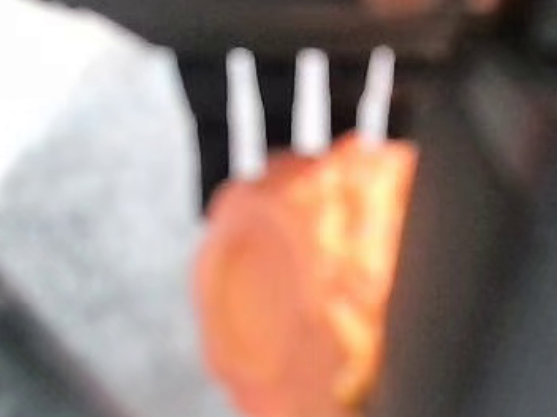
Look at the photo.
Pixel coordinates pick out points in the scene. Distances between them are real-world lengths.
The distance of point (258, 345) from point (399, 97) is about 6.9cm.
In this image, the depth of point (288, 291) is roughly 10.8cm.
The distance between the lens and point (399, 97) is 11.5cm.
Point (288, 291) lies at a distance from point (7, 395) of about 11.6cm.
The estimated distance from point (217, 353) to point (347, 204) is 5.3cm.
